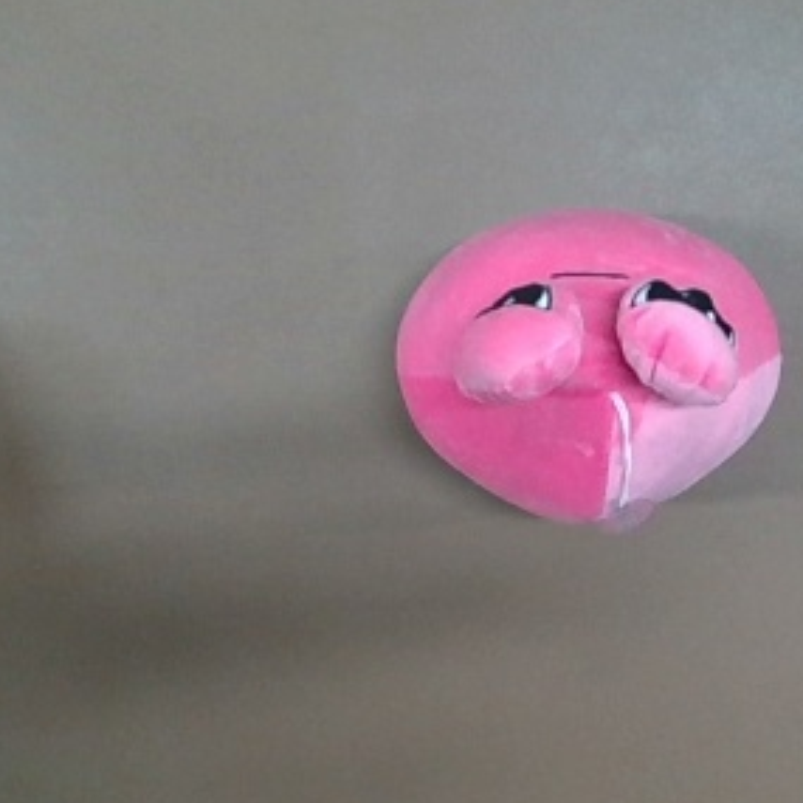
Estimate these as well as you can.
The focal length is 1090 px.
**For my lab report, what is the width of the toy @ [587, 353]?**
~15.8 centimetres

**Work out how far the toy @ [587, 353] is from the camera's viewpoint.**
~45.8 centimetres

